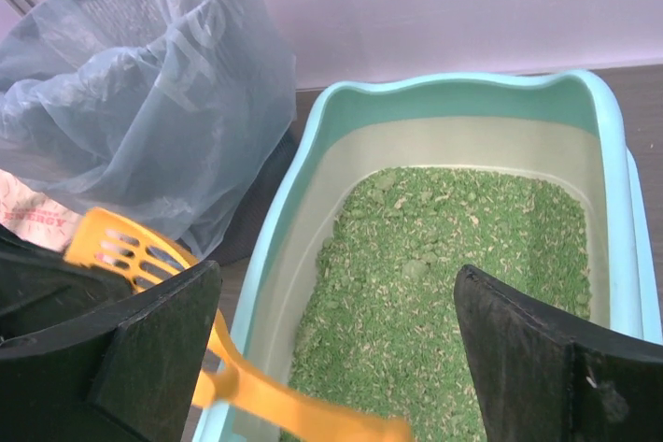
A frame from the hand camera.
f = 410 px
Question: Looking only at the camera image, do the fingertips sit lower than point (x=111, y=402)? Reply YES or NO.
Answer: NO.

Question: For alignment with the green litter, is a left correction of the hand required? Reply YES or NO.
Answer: NO.

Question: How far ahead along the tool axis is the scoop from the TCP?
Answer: 0.069 m.

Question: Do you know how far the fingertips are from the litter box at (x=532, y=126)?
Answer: 0.362 m.

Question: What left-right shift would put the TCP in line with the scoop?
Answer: Left 0.139 m.

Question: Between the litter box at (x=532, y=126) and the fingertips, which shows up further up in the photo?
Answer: The litter box at (x=532, y=126).

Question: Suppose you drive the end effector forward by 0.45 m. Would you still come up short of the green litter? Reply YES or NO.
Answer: NO.

